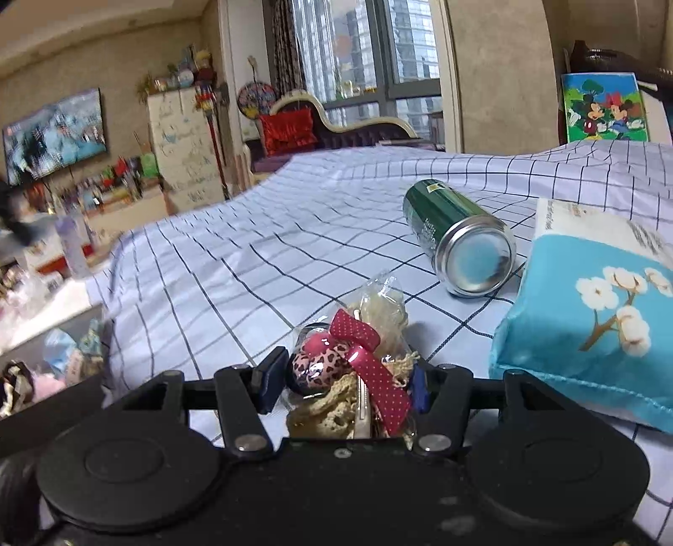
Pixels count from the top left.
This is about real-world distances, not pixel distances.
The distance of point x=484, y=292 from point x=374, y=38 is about 2.462 m.
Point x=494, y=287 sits 0.183 m from the camera.
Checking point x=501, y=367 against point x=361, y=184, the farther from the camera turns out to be point x=361, y=184.
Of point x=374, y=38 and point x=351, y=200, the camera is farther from point x=374, y=38.
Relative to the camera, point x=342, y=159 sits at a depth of 0.871 m.
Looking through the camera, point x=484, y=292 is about 0.185 m away.
